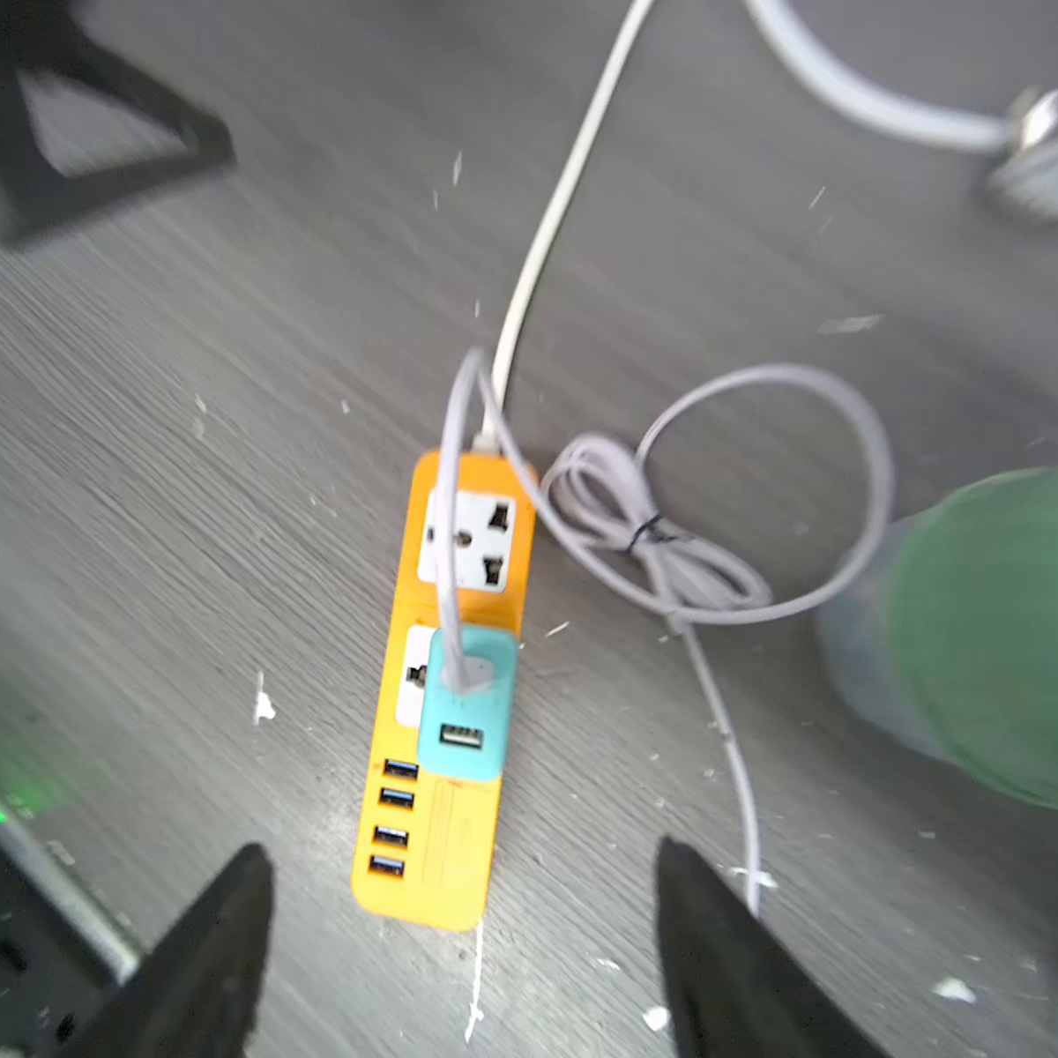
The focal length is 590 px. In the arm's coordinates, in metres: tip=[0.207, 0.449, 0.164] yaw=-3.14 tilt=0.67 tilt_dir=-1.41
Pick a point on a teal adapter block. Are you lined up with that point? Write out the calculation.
Teal adapter block: at (466, 721)
Spot straight below the gripper: (522, 743)
Error right in the picture ~ -0.014 m
Error up in the picture ~ 0.013 m
Picture right, in the arm's axes = (cos(yaw), sin(yaw)) = (cos(-3.14), sin(-3.14)) = (-1.000, -0.002)
Picture up, in the arm's axes = (-sin(yaw), cos(yaw)) = (0.002, -1.000)
Move = error right * picture right + error up * picture up = -0.014 * (-1.000, -0.002) + 0.013 * (0.002, -1.000) = (0.014, -0.013) m
Goal = tip + move = (0.207, 0.449) + (0.014, -0.013) = (0.221, 0.436) m
Distance to move = sqrt(0.014**2 + (-0.013)**2) = 0.019 m
Lined up (within 0.02 m)? 0.019 < 0.02, so yes
